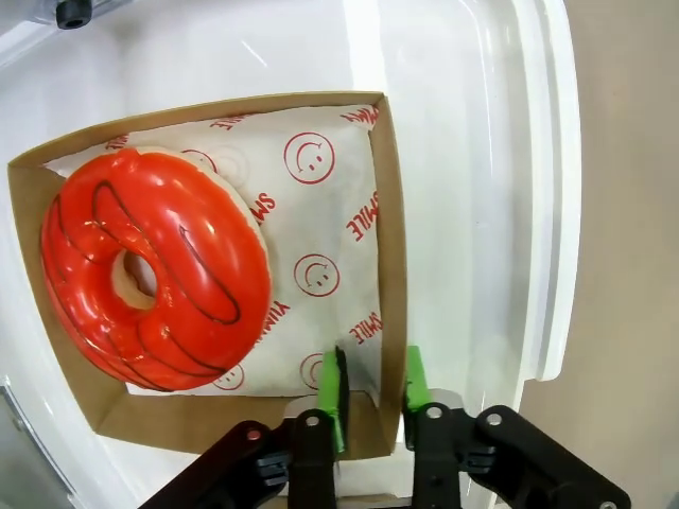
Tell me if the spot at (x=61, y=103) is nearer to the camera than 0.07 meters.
No.
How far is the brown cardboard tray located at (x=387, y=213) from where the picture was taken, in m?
0.125 meters.
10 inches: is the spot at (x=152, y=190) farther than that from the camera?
No.
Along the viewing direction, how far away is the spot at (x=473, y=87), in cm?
11.7 centimeters.
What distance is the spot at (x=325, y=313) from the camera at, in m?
0.149 meters.
